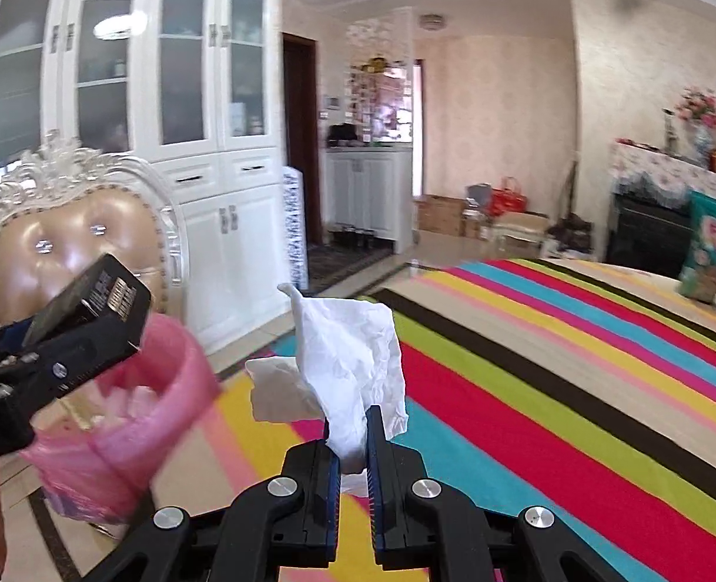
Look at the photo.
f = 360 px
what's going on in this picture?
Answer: a black gripper is holding a crumpled white tissue over a colorful striped cloth in a home, with a lined bin, an ornate chair and white cabinets on the left.
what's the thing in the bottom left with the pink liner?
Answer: a trash bin
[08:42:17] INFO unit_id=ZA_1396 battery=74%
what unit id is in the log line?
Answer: the unit id is ZA_1396.
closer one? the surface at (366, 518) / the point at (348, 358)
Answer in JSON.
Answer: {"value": "point at (348, 358)"}
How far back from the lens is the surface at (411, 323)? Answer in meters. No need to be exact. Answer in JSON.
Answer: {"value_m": 0.45}
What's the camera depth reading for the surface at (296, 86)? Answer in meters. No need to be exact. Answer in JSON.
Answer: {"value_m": 2.89}
